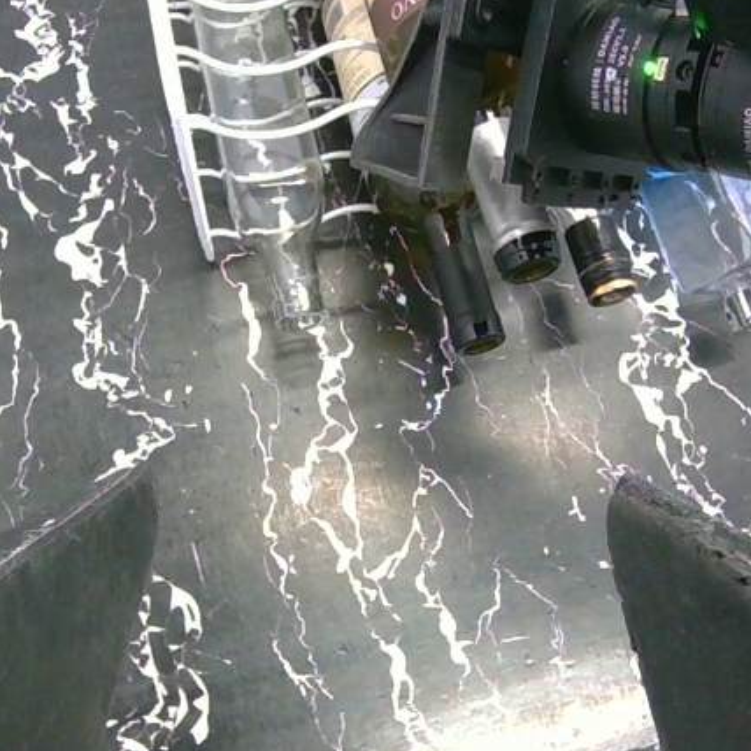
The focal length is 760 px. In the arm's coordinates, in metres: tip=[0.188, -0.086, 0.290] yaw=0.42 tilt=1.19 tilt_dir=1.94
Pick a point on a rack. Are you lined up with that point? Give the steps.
Rack: at (178, 92)
Where the gripper would land, going straight down: (317, 574)
Error right in the picture ~ -0.077 m
Error up in the picture ~ 0.208 m
Picture right, in the arm's axes = (cos(yaw), sin(yaw)) = (cos(0.42), sin(0.42)) = (0.913, 0.408)
Picture up, in the arm's axes = (-sin(yaw), cos(yaw)) = (-0.408, 0.913)
Move = error right * picture right + error up * picture up = -0.077 * (0.913, 0.408) + 0.208 * (-0.408, 0.913) = (-0.155, 0.158) m
New position = tip + move = (0.188, -0.086) + (-0.155, 0.158) = (0.033, 0.072) m
Length of the move = sqrt((-0.155)**2 + 0.158**2) = 0.221 m
Lined up (within 0.02 m)? 0.221 >= 0.02, so no
